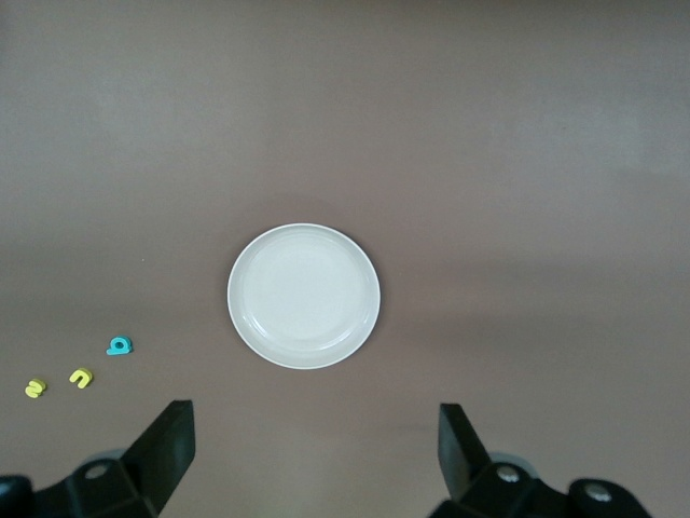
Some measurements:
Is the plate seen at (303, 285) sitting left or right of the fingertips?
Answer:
left
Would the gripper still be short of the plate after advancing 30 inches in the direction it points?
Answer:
no
